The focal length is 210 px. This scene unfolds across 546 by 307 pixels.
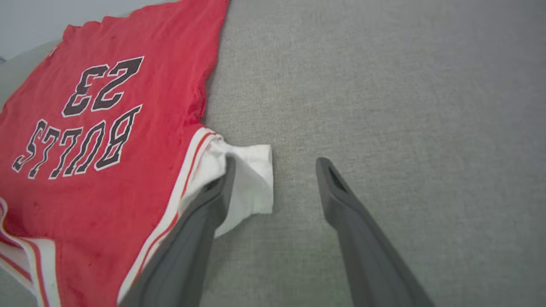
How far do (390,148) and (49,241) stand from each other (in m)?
0.295

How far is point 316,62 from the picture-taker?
7.71 inches

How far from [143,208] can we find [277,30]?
220mm

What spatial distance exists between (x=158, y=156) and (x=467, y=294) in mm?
240

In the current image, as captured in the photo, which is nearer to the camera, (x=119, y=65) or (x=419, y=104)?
(x=419, y=104)

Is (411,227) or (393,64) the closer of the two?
(411,227)

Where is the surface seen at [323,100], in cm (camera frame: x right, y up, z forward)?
(4.3, 4.3, 17.6)

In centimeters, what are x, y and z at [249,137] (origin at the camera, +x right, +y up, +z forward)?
(-1.9, 1.2, 17.5)

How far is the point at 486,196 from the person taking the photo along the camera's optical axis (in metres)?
0.129

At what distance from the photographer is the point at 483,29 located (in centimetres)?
18.5

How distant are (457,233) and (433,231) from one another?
0.046 feet

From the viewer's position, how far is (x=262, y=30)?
23.3 centimetres

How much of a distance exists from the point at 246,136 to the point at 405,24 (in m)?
0.193

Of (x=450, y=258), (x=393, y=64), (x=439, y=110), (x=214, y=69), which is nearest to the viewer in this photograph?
(x=450, y=258)

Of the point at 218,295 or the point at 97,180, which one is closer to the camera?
the point at 218,295

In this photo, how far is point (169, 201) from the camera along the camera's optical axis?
0.163 m

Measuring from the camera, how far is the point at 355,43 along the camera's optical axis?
0.653 ft

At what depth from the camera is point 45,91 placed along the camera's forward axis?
0.918ft

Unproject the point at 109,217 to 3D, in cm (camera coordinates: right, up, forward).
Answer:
(-13.9, -5.6, 17.3)

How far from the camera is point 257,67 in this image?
206 mm

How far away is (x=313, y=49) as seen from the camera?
0.204 metres

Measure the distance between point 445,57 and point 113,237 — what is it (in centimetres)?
32.0

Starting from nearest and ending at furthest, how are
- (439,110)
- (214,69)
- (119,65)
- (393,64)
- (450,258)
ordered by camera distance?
(450,258) → (439,110) → (393,64) → (214,69) → (119,65)
